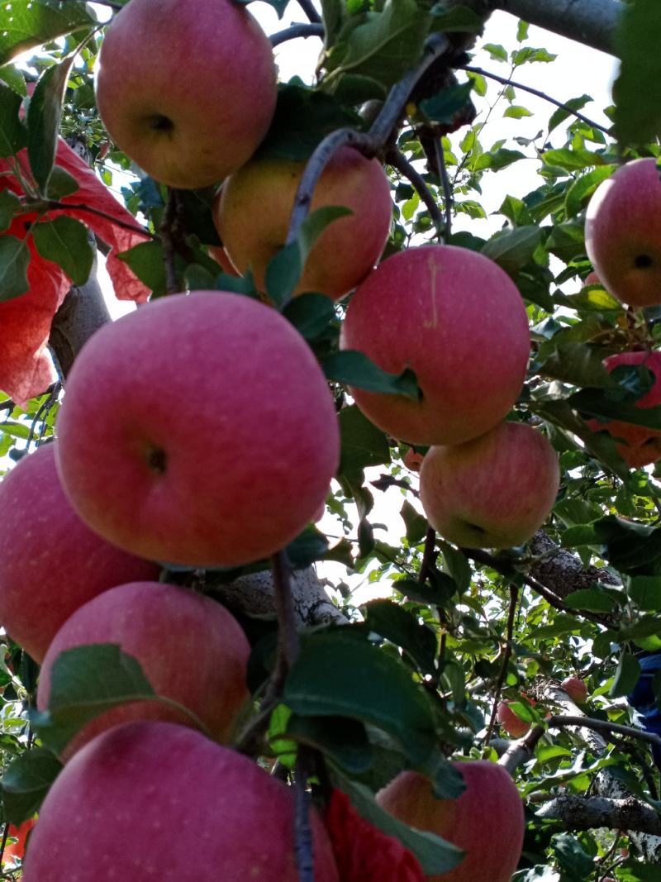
1. Report the depth value at the apple at (197,431). Give it in cm.
About 40.1 centimetres from the camera.
2. How much distance lies between the dark green leaf at (368,375) and the twig at (504,659), point to point? Give it in cm.
That's roughly 42.8 centimetres.
3. The green leaf at (360,690) closer than pixel (431,420)? True or false?
true
4. The twig at (504,659) — depth? Give it in cm.
It's about 84.0 centimetres away.
5. how far away is pixel (279,165) from the camera in this shot
Give it in cm.
It's roughly 59.5 centimetres from the lens.
6. Compute the depth of the dark green leaf at (368,375) in camera coordinates. Give it in cm.
I'd estimate 45.8 centimetres.
7. How far off is pixel (619,550) from whoever took this picture? Give it in cm.
Close to 76.6 centimetres.
8. Find the depth of pixel (159,324). Give it in cm.
About 41.0 centimetres from the camera.
